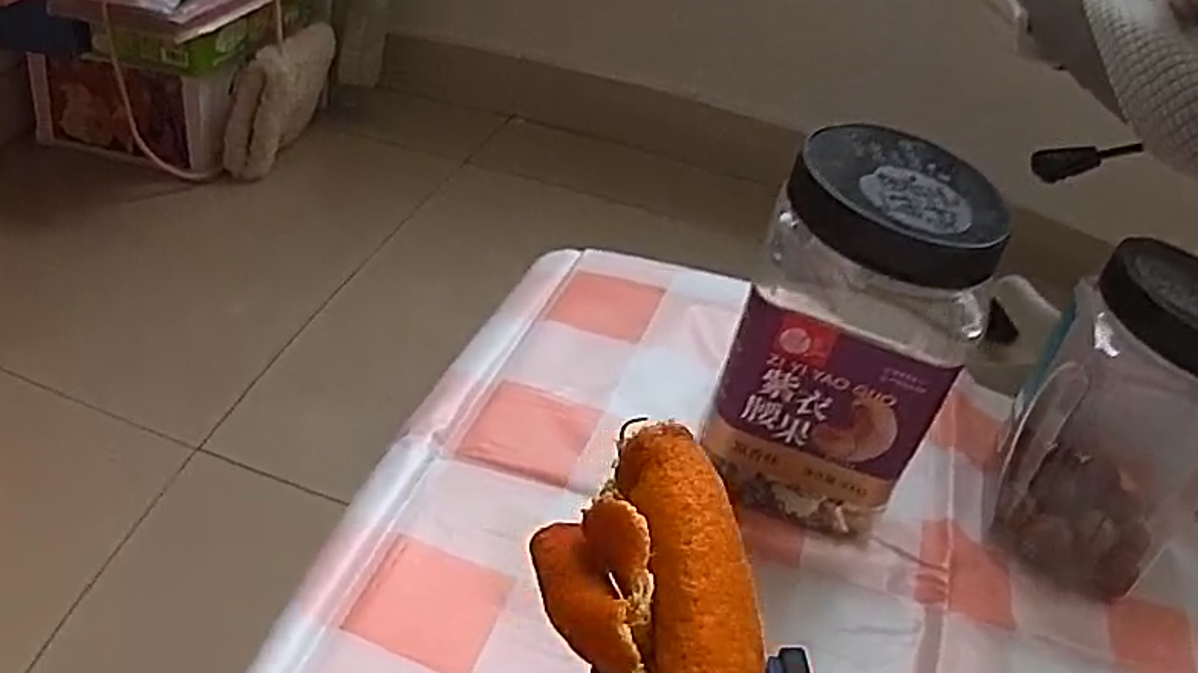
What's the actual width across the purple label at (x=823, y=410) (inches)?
about 3.5 inches
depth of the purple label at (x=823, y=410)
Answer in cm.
about 39.9 centimeters
